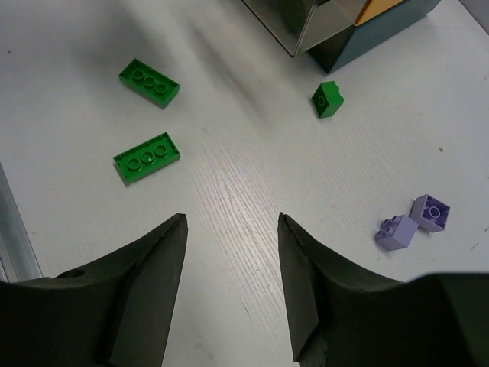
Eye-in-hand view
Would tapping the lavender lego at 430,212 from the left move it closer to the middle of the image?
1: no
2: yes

1

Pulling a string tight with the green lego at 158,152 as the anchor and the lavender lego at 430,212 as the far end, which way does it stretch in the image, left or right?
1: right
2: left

1

